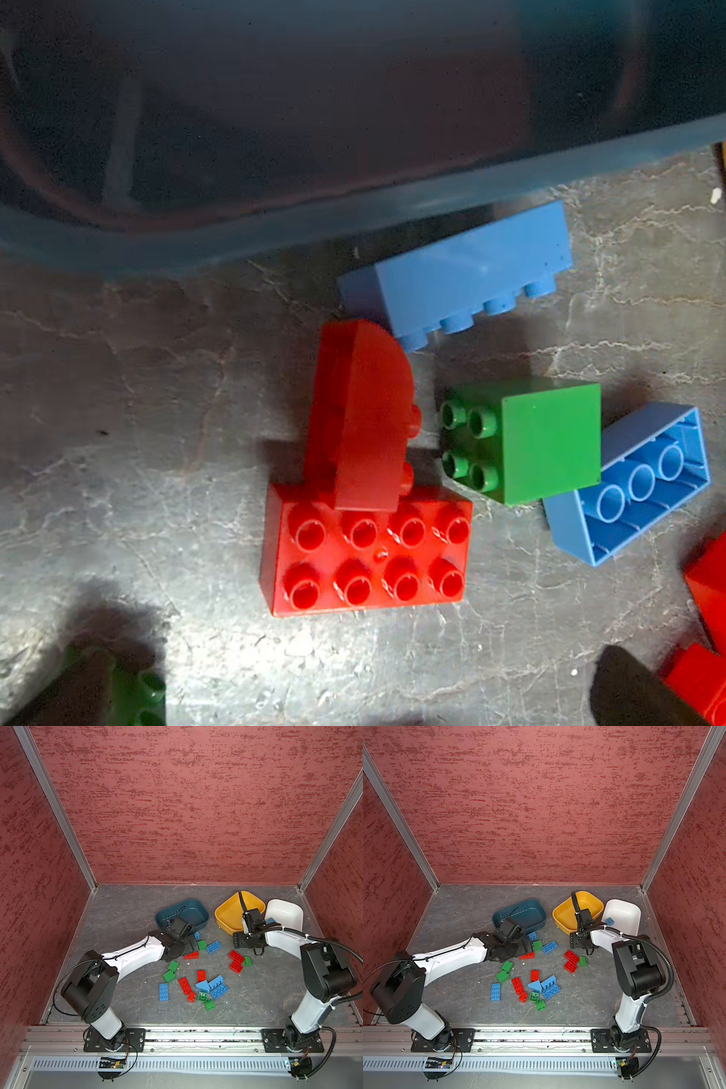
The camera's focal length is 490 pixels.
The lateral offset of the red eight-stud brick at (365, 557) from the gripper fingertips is 0.5cm right.
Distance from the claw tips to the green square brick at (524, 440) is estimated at 8.6cm.
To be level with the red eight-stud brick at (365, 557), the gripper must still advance 5.1cm.
